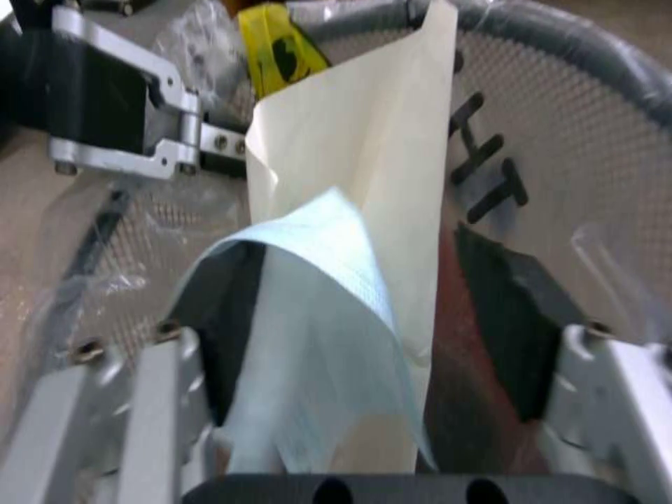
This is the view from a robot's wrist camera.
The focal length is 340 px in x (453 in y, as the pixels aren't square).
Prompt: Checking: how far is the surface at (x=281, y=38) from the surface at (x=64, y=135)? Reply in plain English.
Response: distance from the surface at (x=281, y=38) to the surface at (x=64, y=135) is roughly 4.0 in

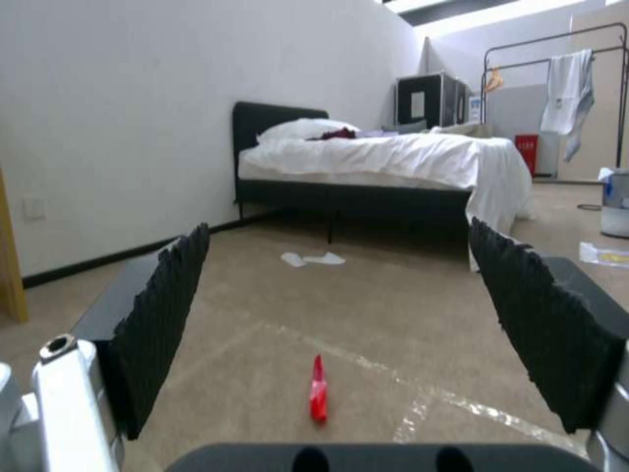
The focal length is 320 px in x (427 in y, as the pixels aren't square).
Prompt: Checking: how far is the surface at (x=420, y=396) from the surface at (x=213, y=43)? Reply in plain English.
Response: distance from the surface at (x=420, y=396) to the surface at (x=213, y=43) is roughly 98.3 in

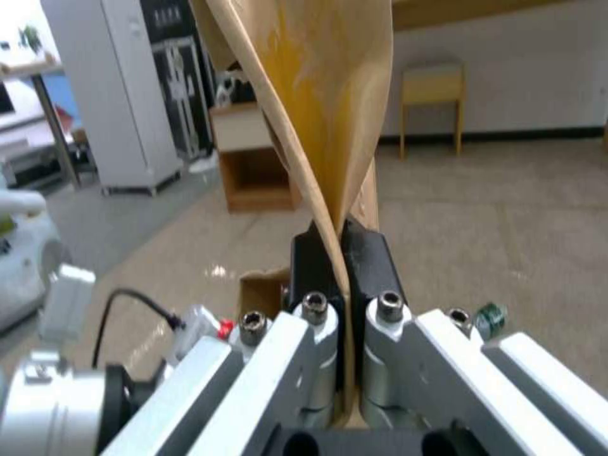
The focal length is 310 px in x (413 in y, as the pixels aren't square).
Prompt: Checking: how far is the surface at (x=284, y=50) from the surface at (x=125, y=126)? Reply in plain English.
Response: distance from the surface at (x=284, y=50) to the surface at (x=125, y=126) is roughly 91.3 in

